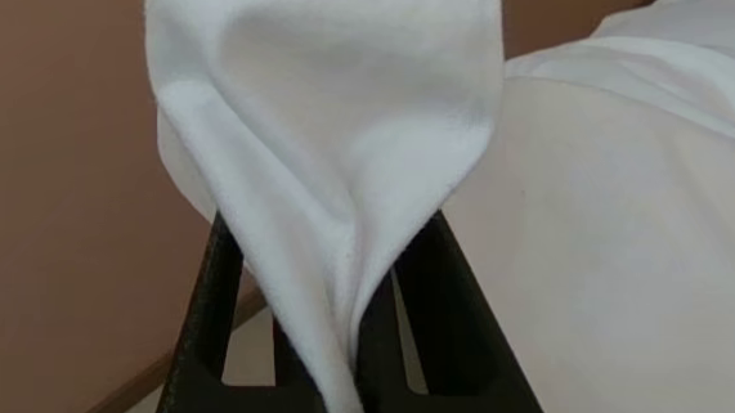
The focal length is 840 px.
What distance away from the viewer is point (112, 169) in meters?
1.194

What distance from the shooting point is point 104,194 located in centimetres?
119.7

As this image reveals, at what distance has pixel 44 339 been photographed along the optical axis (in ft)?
3.945

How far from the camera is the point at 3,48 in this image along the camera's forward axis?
1.017 meters

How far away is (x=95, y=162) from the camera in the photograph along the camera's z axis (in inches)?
46.04

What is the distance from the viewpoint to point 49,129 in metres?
1.101
